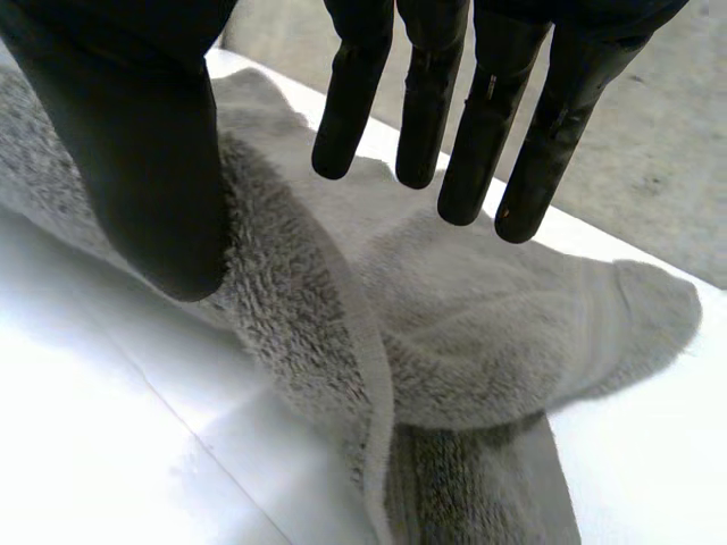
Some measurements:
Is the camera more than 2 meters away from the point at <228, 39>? No
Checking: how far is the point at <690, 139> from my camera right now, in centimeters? The camera is 48.3 centimeters from the point at <690, 139>.
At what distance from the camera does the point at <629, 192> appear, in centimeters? It's about 53.0 centimeters away.
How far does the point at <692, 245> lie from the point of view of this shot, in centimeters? Estimated at 50.7 centimeters.
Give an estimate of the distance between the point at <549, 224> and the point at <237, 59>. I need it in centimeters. Just about 63.6 centimeters.
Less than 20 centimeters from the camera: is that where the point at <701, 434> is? No
